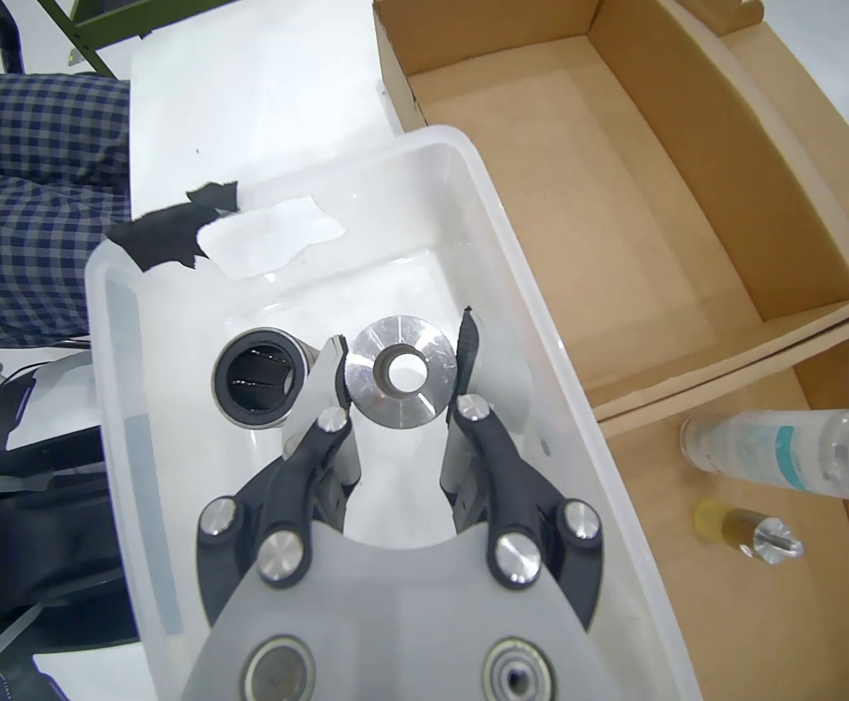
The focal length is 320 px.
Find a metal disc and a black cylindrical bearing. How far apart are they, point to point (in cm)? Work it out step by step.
Metal disc: pixel (401, 413), depth ≈ 10.6 cm
Black cylindrical bearing: pixel (255, 378), depth ≈ 18.2 cm
Gap in the image plane ≈ 8.7 cm
Depth gap = 18.2 − 10.6 = 7.6 cm
Distance = √(gap in the image plane² + depth gap²) = √(8.7² + 7.6²) = 11.6 cm
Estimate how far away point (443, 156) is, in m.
0.157
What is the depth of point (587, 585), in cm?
5.7
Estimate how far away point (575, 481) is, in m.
0.136
